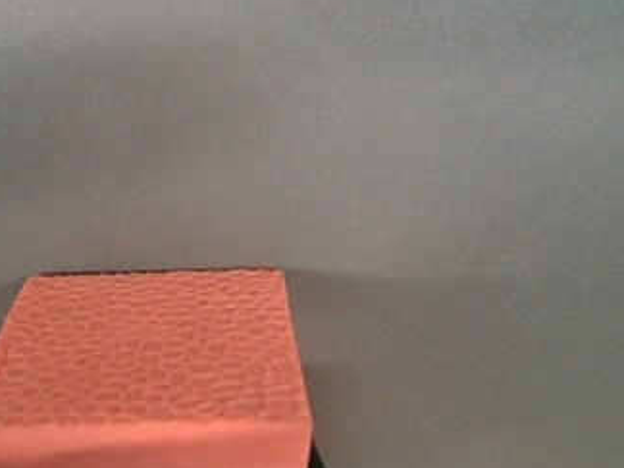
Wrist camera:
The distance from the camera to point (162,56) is 15 cm.
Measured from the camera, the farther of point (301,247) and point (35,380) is point (301,247).
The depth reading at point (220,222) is 17 cm.
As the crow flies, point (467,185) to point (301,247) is 4 cm.
